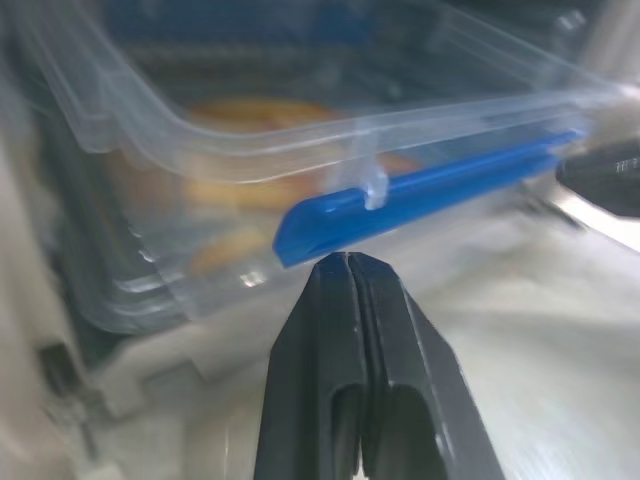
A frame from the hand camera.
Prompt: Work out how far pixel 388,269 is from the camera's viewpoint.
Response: That's 8.4 cm.

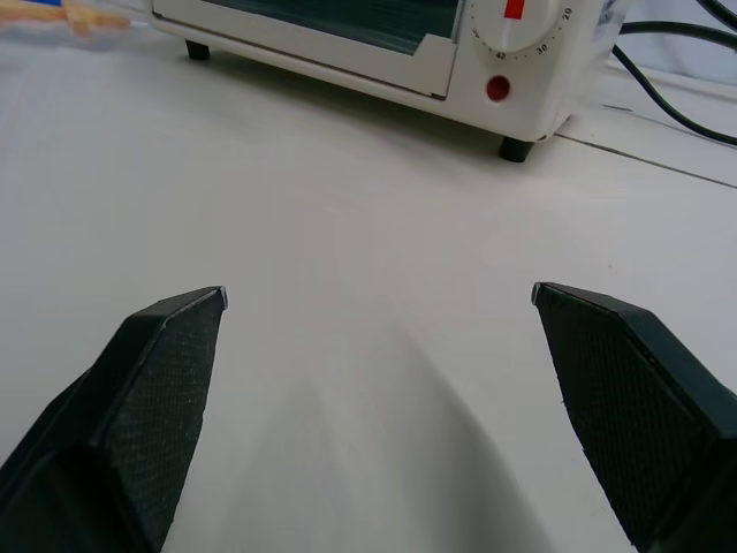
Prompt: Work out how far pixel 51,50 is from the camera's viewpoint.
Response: That's 35.8 cm.

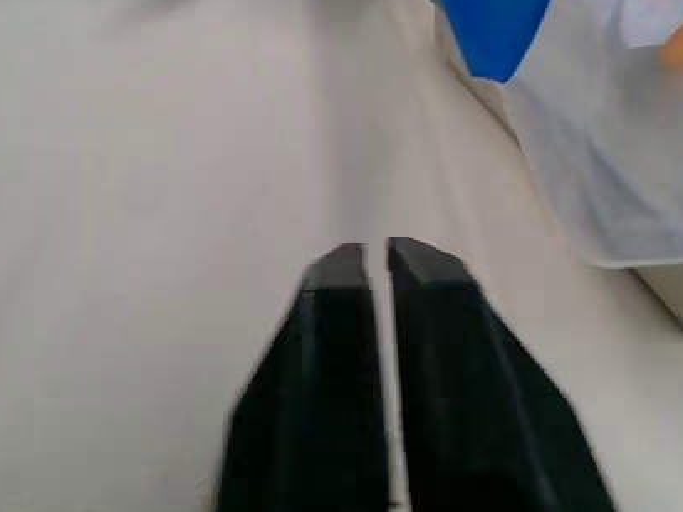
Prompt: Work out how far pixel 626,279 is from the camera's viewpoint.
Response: That's 16.1 cm.

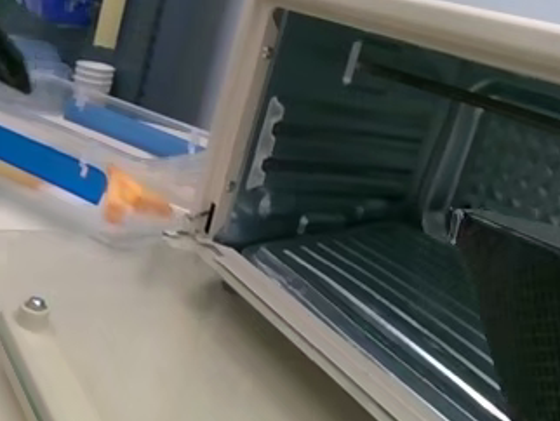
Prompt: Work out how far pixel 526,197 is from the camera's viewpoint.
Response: That's 49.1 cm.

